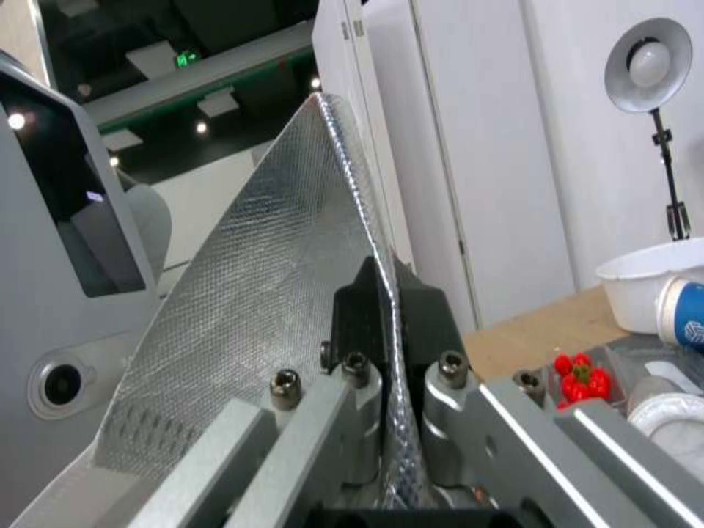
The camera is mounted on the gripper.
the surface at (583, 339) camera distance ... 69 cm
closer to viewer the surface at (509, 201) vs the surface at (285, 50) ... the surface at (509, 201)
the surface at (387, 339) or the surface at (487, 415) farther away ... the surface at (387, 339)
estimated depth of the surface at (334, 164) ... 15 cm
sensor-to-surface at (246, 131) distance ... 458 cm
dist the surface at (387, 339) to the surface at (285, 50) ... 387 cm
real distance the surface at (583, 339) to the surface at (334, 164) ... 71 cm
